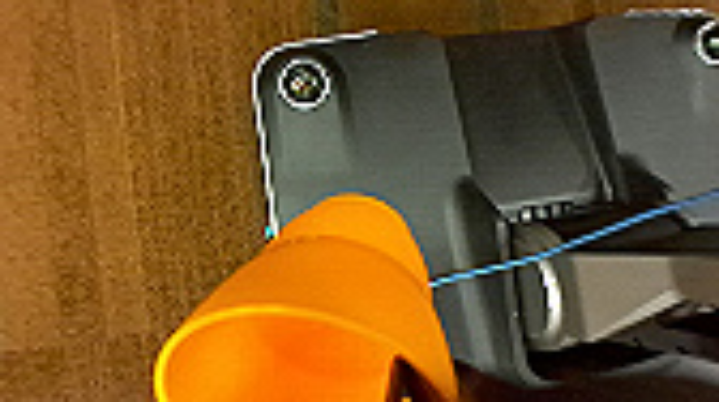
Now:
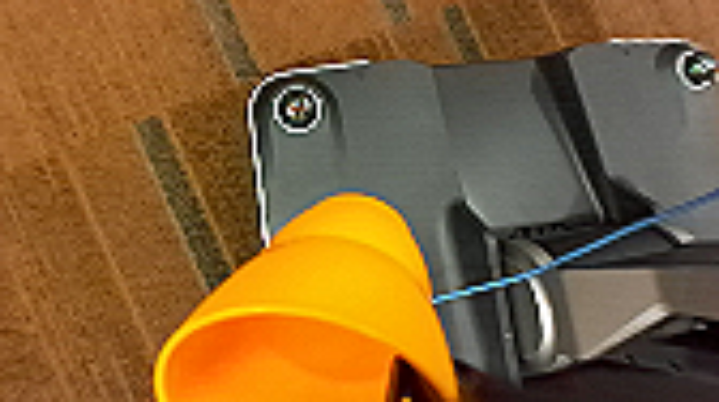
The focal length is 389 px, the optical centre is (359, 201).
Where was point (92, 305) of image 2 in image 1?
[91, 143]
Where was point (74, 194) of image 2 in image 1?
[112, 33]
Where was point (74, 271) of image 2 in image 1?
[87, 105]
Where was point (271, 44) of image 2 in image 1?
out of view
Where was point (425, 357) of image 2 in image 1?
on the gripper
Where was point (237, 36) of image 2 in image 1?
out of view
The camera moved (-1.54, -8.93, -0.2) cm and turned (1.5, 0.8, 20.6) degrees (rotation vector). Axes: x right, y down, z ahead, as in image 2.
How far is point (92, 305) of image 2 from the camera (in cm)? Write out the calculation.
In image 1: (91, 143)
Lens distortion: small
With the camera's turn undone = (91, 143) rotated by (-1.5, -0.8, -20.6) degrees = (82, 252)
Shift in y = 252 − 305 = -53 px
Pixels from centre = 252 − 201 = 51 px
Depth = (focal length × move down − pixels from centre × move ahead) ÷ shift = (389 × (-8.93) − 51 × (-0.2)) ÷ (-53) = (-3473.77 − (-10.2)) ÷ (-53) = -3463.57 ÷ (-53) = 65.4 cm
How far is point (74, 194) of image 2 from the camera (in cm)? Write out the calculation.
In image 1: (112, 33)
Lens distortion: small
With the camera's turn undone = (112, 33) rotated by (-1.5, -0.8, -20.6) degrees = (65, 141)
Shift in y = 141 − 194 = -53 px
Pixels from centre = 141 − 201 = -60 px
Depth = (focal length × move down − pixels from centre × move ahead) ÷ shift = (389 × (-8.93) − (-60) × (-0.2)) ÷ (-53) = (-3473.77 − 12) ÷ (-53) = -3485.77 ÷ (-53) = 65.8 cm
